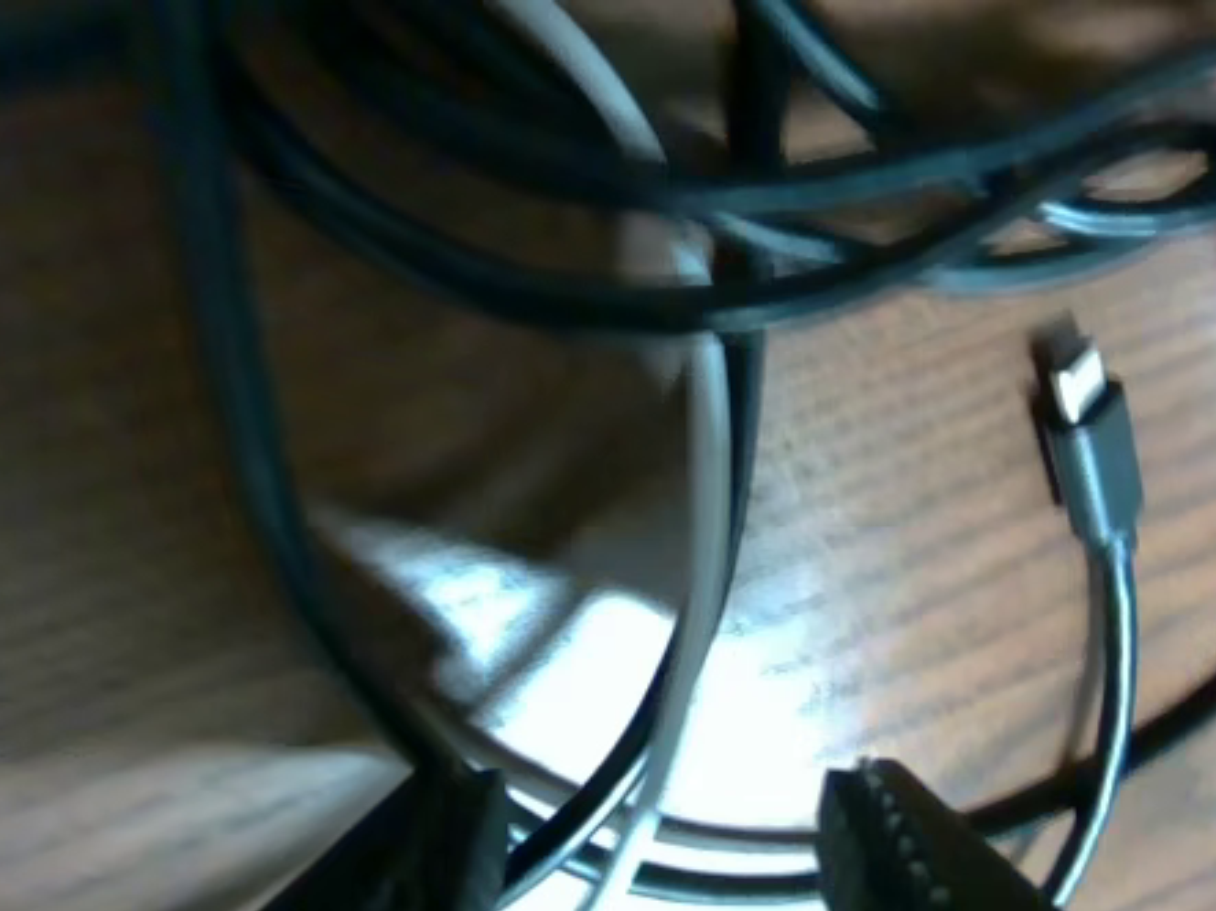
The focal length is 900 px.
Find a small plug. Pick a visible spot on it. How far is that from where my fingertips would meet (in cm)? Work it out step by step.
Where the fingertips would meet: pixel (656, 811), depth ≈ 9.5 cm
Small plug: pixel (1082, 423), depth ≈ 11.8 cm
Forward = object depth − fingertip depth = 11.8 − 9.5 = 2.3 cm
Right of the fingertips ≈ 5.6 cm
Down from the fingertips ≈ -4.3 cm
Total distance = √(forward² + right² + down²) = √(2.3² + 5.6² + (-4.3)²) = 7.4 cm
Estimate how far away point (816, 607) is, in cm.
11.9
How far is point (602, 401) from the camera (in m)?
0.096
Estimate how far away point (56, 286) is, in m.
0.074
